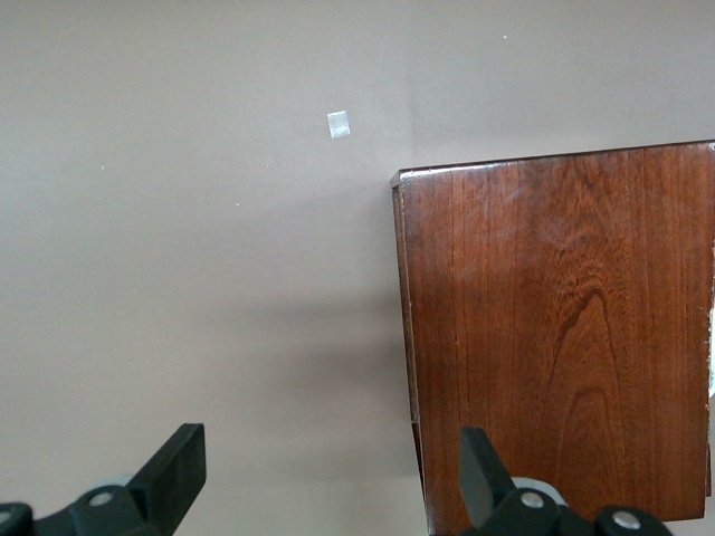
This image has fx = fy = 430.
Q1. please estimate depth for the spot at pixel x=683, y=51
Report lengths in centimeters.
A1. 52.3 cm

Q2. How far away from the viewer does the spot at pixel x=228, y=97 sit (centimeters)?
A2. 54.3 cm

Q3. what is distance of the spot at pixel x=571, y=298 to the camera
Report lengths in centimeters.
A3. 36.7 cm

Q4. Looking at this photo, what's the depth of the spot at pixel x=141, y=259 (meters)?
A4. 0.580 m

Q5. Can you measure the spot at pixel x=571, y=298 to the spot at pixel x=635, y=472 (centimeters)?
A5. 18.0 cm

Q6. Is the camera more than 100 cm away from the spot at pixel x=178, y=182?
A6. no

